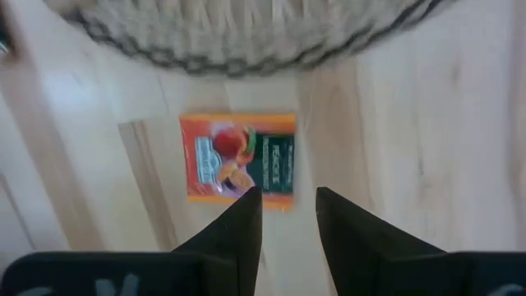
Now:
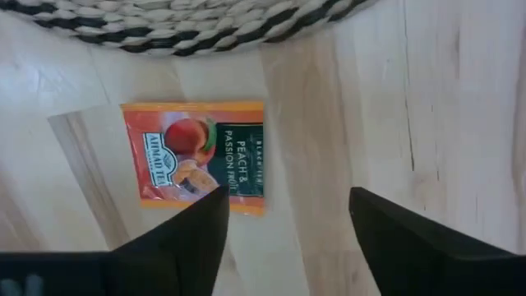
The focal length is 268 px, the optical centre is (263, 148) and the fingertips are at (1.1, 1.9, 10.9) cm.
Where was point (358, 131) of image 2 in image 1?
[374, 140]
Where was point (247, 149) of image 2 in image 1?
[280, 153]
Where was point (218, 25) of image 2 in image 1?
[262, 54]
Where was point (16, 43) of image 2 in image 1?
[101, 65]
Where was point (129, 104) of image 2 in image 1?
[185, 115]
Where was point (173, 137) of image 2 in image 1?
[220, 143]
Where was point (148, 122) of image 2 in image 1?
[200, 129]
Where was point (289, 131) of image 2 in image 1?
[316, 139]
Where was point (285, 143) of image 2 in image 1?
[312, 149]
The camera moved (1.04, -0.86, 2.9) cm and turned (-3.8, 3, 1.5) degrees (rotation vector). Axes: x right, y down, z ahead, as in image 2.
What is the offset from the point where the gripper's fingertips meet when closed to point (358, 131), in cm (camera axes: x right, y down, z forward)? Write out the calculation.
In image 1: (374, 140)
Lens distortion: small
Without the rotation = (374, 140) rotated by (3.8, -3, -1.5) degrees = (358, 120)
Parallax in y = 120 - 131 = -11 px
Pixels from centre = 120 - 148 = -28 px
Depth = (focal length * move down - pixels from centre * move ahead) / parallax = (268 * (-0.86) - (-28) * 2.9) / (-11) = (-230.48 - (-81.2)) / (-11) = -149.28 / (-11) = 13.6 cm
Right of the camera = (x - centre x) * depth / focal length = (358 - 263) * 13.6 / 268 = 4.8 cm
Down from the camera = (y - centre y) * depth / focal length = (131 - 148) * 13.6 / 268 = -0.9 cm
Offset = (right, down, depth) - fingertips = (4.8, -0.9, 13.6) - (1.1, 1.9, 10.9) = (3.7, -2.8, 2.7) cm
If I closed now, would that point be between the fingertips? no
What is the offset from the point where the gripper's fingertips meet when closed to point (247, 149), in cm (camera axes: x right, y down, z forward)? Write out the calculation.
In image 1: (280, 153)
Lens distortion: small
Without the rotation = (280, 153) rotated by (3.8, -3, -1.5) degrees = (266, 135)
Parallax in x = 266 - 247 = 19 px
Pixels from centre = 266 - 263 = 3 px
Depth = (focal length * move right - pixels from centre * move ahead) / parallax = (268 * 1.04 - 3 * 2.9) / 19 = (278.72 - 8.7) / 19 = 270.02 / 19 = 14.2 cm
Right of the camera = (x - centre x) * depth / focal length = (247 - 263) * 14.2 / 268 = -0.8 cm
Down from the camera = (y - centre y) * depth / focal length = (149 - 148) * 14.2 / 268 = 0.1 cm
Offset = (right, down, depth) - fingertips = (-0.8, 0.1, 14.2) - (1.1, 1.9, 10.9) = (-1.9, -1.8, 3.3) cm
If I closed now, would that point be between the fingertips? no
